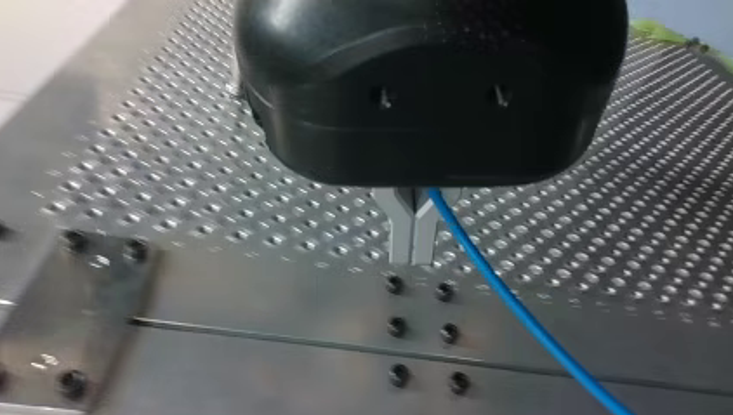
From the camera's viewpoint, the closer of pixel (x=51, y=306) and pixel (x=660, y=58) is pixel (x=51, y=306).
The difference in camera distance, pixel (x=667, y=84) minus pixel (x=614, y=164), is 21 centimeters.
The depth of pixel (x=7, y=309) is 24 centimeters.
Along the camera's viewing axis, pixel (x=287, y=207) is 34 centimeters out.
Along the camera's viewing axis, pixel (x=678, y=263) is 39 centimeters out.
